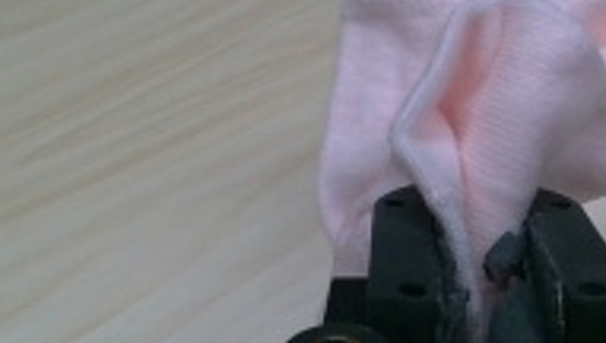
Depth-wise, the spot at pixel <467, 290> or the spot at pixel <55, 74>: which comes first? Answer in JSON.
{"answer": "spot at pixel <467, 290>"}
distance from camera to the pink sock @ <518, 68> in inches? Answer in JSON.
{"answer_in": 3.6}
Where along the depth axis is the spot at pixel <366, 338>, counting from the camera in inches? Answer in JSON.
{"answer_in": 2.8}
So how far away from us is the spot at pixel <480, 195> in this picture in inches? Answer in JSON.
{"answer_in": 3.7}
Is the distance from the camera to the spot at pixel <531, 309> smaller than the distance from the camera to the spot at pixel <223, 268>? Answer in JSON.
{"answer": true}
